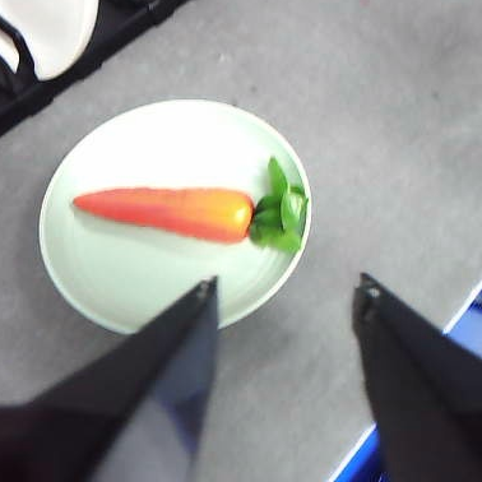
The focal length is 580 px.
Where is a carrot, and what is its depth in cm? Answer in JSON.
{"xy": [217, 214], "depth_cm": 42.3}
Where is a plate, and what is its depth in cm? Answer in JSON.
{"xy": [120, 272], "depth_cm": 42.3}
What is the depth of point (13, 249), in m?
0.443
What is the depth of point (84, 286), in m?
0.410
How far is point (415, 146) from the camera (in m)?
0.492
